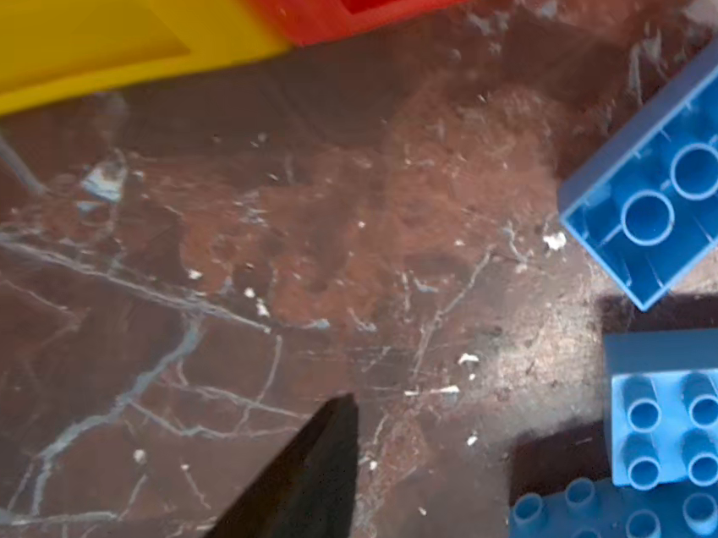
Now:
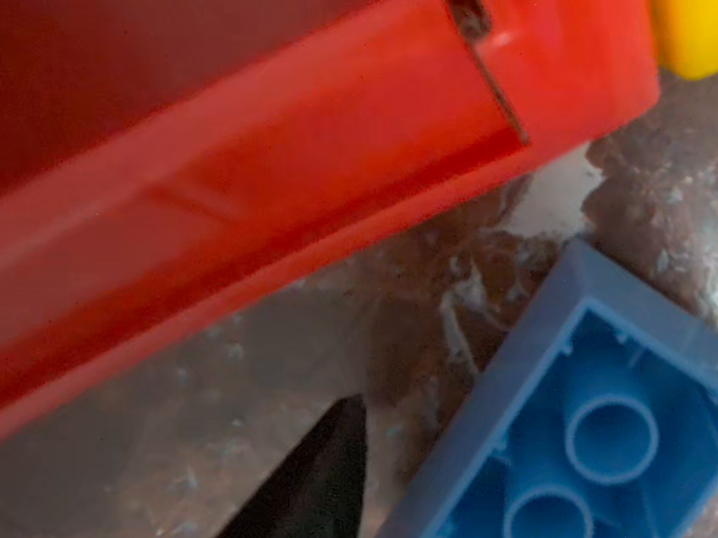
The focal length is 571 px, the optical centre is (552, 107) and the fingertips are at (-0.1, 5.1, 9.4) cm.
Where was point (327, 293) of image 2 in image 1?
[563, 25]
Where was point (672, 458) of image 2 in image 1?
out of view
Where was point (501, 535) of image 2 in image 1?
[667, 171]
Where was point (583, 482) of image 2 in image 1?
out of view
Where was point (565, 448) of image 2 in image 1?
out of view
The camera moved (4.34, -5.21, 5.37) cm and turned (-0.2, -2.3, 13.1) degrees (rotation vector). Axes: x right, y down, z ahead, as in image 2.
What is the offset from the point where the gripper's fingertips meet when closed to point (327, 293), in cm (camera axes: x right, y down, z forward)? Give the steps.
In image 1: (563, 25)
Lens distortion: small
With the camera's turn undone = (563, 25) rotated by (0.2, 2.3, -13.1) degrees = (567, 20)
Disparity in y = 20 - 293 = -273 px
Pixels from centre = 20 - 107 = -87 px
Depth = (focal length * move down - pixels from centre * move ahead) / disparity = (571 * (-5.21) - (-87) * 5.37) / (-273) = (-2974.91 - (-467.19)) / (-273) = -2507.72 / (-273) = 9.2 cm
Right of the camera ~ -3.6 cm
Down from the camera ~ 2.8 cm
Offset = (right, down, depth) - fingertips = (-3.6, 2.8, 9.2) - (-0.1, 5.1, 9.4) = (-3.5, -2.3, -0.2) cm
Is that point where the fingertips would close? no
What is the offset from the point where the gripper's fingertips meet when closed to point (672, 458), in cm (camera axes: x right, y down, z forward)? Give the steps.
In image 1: out of view, so can't triangulate
Depth ~ 8.4 cm
Right of the camera ~ 1.8 cm
Down from the camera ~ 4.9 cm
Offset = (right, down, depth) - fingertips = (1.8, 4.9, 8.4) - (-0.1, 5.1, 9.4) = (1.9, -0.2, -1.0) cm
Is that point where the fingertips would close? yes
